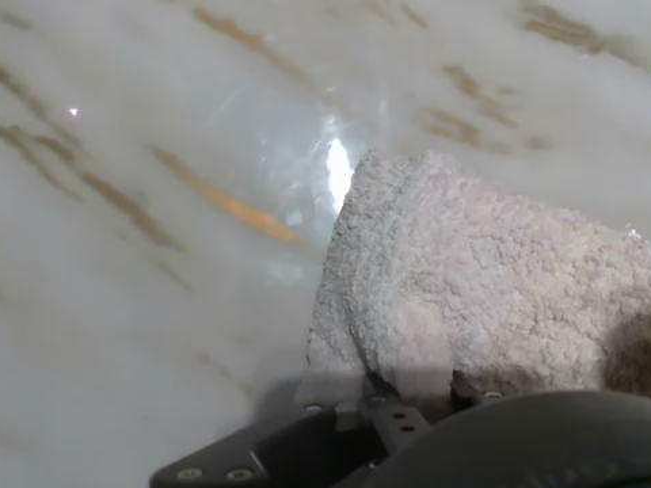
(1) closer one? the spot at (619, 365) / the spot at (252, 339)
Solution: the spot at (619, 365)
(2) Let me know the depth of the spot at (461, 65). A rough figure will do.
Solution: 25cm
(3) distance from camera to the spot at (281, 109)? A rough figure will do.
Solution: 25cm
